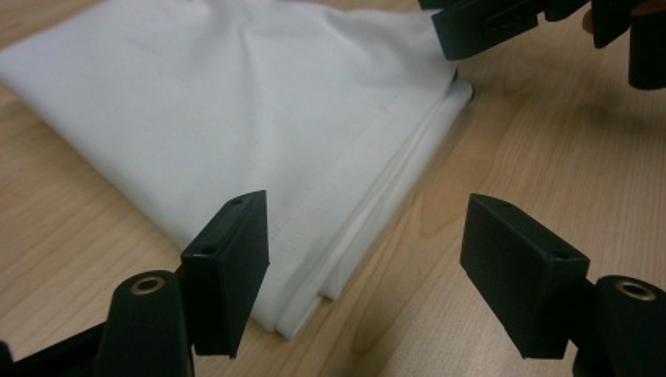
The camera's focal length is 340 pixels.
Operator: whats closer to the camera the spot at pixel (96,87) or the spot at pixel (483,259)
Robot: The spot at pixel (483,259) sits closer.
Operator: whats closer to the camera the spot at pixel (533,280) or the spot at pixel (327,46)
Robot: The spot at pixel (533,280) sits closer.
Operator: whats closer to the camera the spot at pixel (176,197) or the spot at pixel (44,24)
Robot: The spot at pixel (176,197) sits closer.
